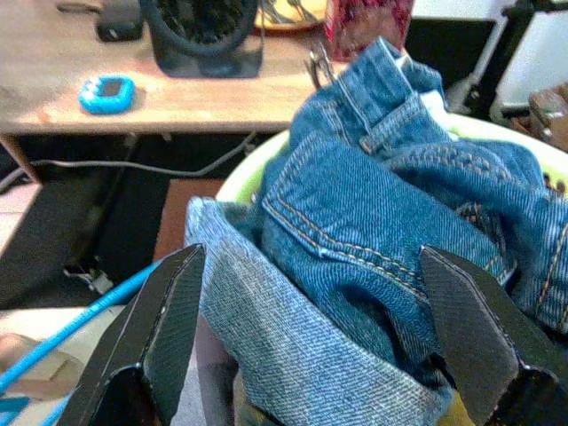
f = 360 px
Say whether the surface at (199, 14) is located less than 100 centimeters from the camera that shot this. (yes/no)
Yes.
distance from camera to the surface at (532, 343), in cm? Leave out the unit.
6.9
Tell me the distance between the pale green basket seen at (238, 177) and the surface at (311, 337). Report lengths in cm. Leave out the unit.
15.8
